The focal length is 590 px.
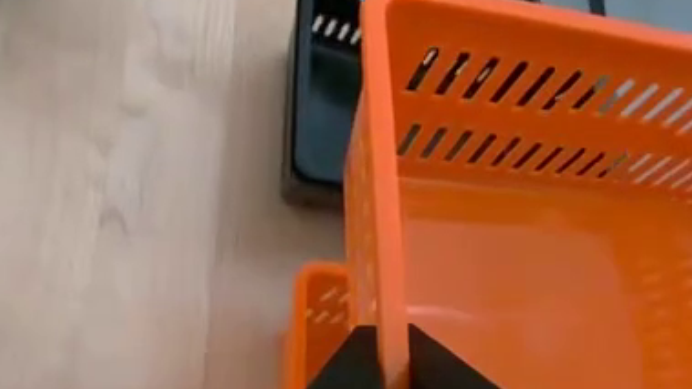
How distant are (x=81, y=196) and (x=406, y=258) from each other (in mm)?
137

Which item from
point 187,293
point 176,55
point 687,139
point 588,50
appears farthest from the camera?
point 176,55

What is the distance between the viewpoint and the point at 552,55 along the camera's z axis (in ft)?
0.44

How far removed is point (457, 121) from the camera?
0.489ft

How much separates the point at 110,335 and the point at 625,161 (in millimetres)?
181

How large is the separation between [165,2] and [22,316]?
15.2 cm

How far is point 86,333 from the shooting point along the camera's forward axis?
0.21 metres

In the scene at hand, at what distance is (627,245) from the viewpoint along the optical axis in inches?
7.12

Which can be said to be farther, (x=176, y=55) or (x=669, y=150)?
(x=176, y=55)

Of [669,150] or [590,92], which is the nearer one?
[590,92]

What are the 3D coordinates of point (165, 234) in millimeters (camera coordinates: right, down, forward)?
(-72, 16, 233)

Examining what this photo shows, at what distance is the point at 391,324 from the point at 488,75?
7.2cm

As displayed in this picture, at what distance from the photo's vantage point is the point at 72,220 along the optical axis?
22.0 centimetres

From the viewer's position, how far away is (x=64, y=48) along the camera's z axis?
245 mm

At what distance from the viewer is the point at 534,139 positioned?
159 millimetres

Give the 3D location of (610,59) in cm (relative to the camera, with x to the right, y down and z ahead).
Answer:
(5.9, -3.0, 13.7)

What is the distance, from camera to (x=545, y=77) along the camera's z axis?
0.465 ft

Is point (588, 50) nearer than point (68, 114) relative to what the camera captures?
Yes

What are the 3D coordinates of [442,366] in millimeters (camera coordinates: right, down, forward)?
(14, 25, 84)

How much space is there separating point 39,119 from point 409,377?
202mm

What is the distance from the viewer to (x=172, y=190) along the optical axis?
9.52 inches

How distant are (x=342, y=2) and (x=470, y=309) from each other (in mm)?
162

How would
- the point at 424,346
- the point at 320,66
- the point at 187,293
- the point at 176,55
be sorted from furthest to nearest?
the point at 320,66, the point at 176,55, the point at 187,293, the point at 424,346
